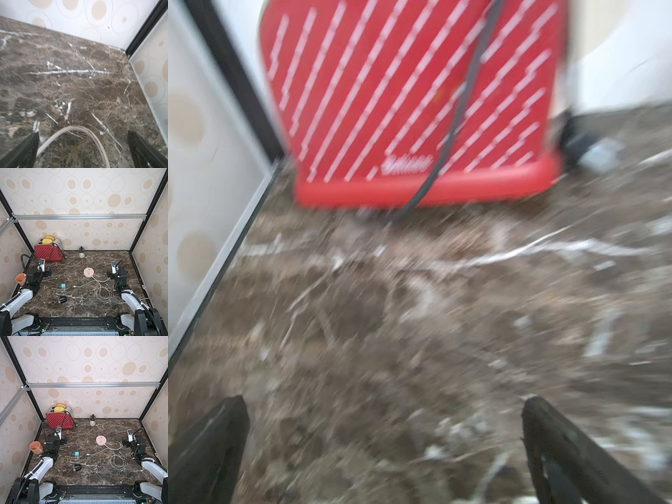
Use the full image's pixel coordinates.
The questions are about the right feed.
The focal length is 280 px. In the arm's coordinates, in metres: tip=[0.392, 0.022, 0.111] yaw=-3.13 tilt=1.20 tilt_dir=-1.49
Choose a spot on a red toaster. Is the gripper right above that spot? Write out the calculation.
Red toaster: at (409, 100)
Going straight down, the gripper lands at: (417, 459)
Gap right in the picture ~ 0.024 m (measured in the arm's xy plane; from this camera angle, the point appears left of the landing spot)
Gap up in the picture ~ 0.215 m
Picture right, in the arm's axes = (cos(yaw), sin(yaw)) = (cos(-3.13), sin(-3.13)) = (-1.000, -0.012)
Picture up, in the arm's axes = (-sin(yaw), cos(yaw)) = (0.012, -1.000)
Move = gap right * picture right + gap up * picture up = 0.024 * (-1.000, -0.012) + 0.215 * (0.012, -1.000) = (-0.021, -0.215) m
Target = tip + move = (0.392, 0.022) + (-0.021, -0.215) = (0.371, -0.193) m
Distance to move = sqrt((-0.021)**2 + (-0.215)**2) = 0.216 m
Lined up (within 0.02 m)? 0.216 >= 0.02, so no
